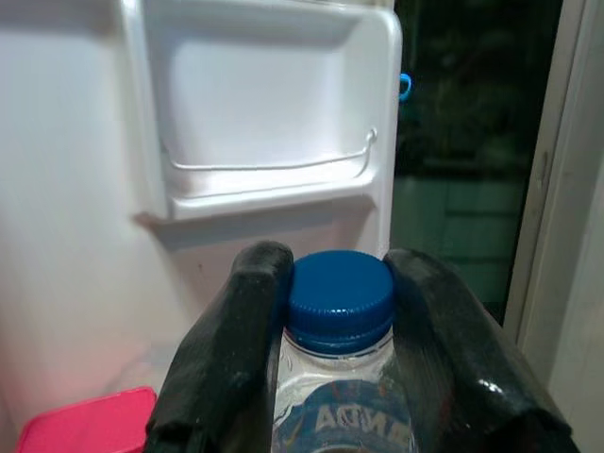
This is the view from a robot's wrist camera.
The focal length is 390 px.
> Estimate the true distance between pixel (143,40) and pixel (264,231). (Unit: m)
0.16 meters
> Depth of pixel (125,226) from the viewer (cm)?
28 centimeters
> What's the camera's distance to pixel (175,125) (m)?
0.27 meters
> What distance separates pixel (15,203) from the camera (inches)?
10 inches
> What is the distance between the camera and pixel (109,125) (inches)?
10 inches
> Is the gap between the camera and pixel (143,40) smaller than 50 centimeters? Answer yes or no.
yes
